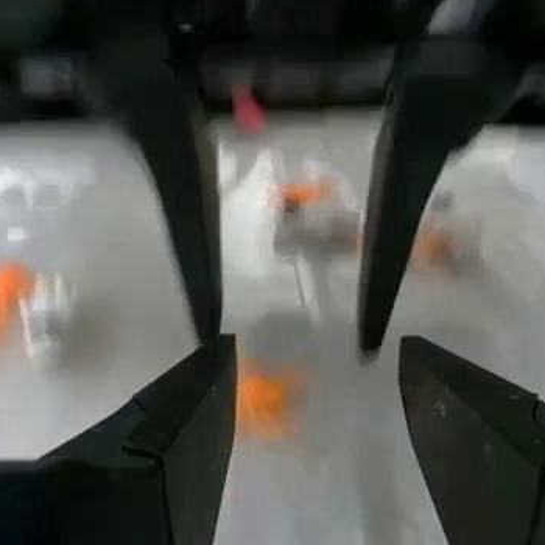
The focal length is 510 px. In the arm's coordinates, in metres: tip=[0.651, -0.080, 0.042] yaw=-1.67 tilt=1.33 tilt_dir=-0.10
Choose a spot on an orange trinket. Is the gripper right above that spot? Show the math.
Orange trinket: at (262, 397)
Going straight down, the gripper lands at: (314, 451)
Error right in the picture ~ -0.014 m
Error up in the picture ~ 0.017 m
Picture right, in the arm's axes = (cos(yaw), sin(yaw)) = (cos(-1.67), sin(-1.67)) = (-0.099, -0.995)
Picture up, in the arm's axes = (-sin(yaw), cos(yaw)) = (0.995, -0.099)
Move = error right * picture right + error up * picture up = -0.014 * (-0.099, -0.995) + 0.017 * (0.995, -0.099) = (0.018, 0.012) m
Goal = tip + move = (0.651, -0.080) + (0.018, 0.012) = (0.669, -0.068) m
Length of the move = sqrt(0.018**2 + 0.012**2) = 0.022 m
Lined up (within 0.02 m)? 0.022 >= 0.02, so no
